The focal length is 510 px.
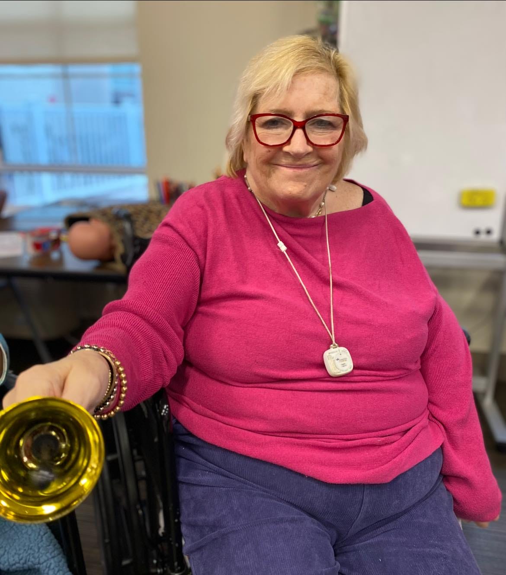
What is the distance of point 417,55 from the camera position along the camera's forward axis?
1.82m

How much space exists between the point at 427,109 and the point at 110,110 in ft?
9.38

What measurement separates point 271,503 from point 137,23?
277cm

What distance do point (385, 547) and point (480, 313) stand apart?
6.00ft

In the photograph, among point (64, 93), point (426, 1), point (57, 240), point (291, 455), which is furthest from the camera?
point (64, 93)

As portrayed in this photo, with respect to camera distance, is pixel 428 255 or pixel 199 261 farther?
pixel 428 255

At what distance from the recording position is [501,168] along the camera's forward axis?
6.20 ft

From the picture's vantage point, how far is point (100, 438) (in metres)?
0.62

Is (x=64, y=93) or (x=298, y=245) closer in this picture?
(x=298, y=245)

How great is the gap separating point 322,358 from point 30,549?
2.00 ft

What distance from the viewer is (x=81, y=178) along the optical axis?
14.1 feet

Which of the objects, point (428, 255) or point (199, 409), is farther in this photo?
point (428, 255)

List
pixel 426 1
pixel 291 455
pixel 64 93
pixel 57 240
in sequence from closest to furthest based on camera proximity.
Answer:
pixel 291 455 → pixel 426 1 → pixel 57 240 → pixel 64 93

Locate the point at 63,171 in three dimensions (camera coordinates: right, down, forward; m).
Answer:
(-1.39, -0.85, 3.76)

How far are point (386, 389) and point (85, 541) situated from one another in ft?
3.77

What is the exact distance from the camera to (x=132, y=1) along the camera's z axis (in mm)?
2918

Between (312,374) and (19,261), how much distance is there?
150 centimetres

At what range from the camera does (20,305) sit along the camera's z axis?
2.54 meters

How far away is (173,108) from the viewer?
2973mm

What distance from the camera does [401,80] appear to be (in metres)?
1.86

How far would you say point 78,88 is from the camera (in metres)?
3.58

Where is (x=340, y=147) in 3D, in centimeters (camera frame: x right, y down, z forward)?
(18, -29, 107)

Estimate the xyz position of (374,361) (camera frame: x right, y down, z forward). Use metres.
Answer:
(0.24, 0.15, 1.03)
